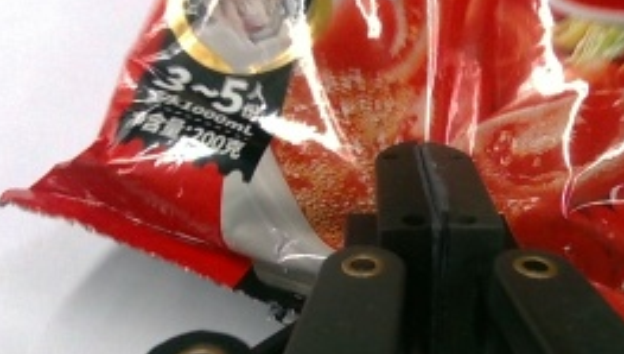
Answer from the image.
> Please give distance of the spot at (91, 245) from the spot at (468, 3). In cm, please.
approximately 11.1 centimetres
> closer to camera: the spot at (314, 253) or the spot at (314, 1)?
the spot at (314, 253)
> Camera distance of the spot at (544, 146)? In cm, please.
approximately 9.4 centimetres
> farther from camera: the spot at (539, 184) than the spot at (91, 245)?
no
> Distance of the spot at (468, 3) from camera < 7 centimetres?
no
